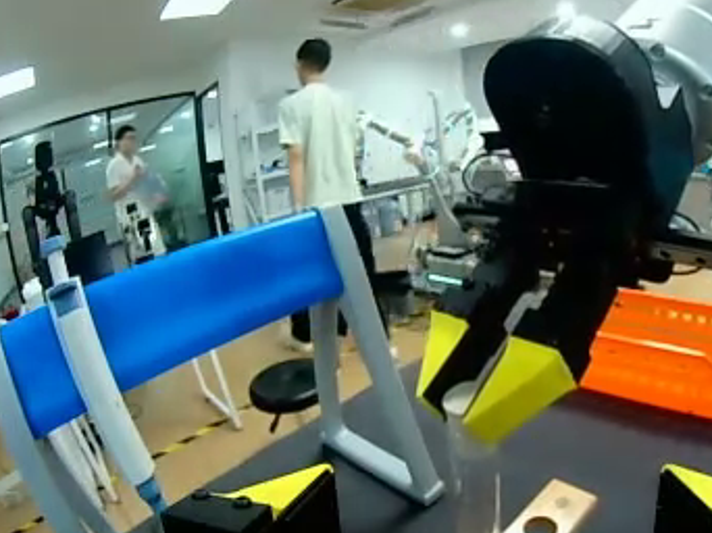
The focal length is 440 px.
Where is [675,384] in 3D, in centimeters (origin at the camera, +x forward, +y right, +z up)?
(37.2, 33.8, -12.6)

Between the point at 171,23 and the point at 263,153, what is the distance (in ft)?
5.885

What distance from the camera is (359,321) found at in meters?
0.353

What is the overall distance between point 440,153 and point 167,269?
116.04 inches

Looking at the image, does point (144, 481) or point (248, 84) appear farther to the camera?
point (248, 84)

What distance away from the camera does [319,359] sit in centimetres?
43.4

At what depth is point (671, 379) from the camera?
37.4 centimetres

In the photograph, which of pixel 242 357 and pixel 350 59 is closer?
pixel 242 357

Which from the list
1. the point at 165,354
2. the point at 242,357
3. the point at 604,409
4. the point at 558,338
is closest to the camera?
the point at 558,338

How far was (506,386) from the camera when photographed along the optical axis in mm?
144

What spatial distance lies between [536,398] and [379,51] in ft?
19.455

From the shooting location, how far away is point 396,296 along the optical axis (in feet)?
8.939

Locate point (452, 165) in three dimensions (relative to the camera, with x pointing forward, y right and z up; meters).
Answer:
(3.030, 0.658, 0.721)

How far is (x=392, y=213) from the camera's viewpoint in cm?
531.5

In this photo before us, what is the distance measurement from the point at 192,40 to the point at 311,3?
1367mm

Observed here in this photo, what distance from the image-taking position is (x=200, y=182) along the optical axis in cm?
574.0

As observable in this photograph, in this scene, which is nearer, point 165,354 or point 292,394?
point 165,354

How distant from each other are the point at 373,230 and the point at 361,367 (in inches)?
122.16

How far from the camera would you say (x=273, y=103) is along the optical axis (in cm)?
466.1

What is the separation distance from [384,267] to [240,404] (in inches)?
85.07

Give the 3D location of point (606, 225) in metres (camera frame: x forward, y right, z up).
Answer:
(0.148, 0.094, 0.017)

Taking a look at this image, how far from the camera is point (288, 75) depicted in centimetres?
469.5

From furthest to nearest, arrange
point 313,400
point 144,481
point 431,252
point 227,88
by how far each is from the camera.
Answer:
1. point 227,88
2. point 431,252
3. point 313,400
4. point 144,481
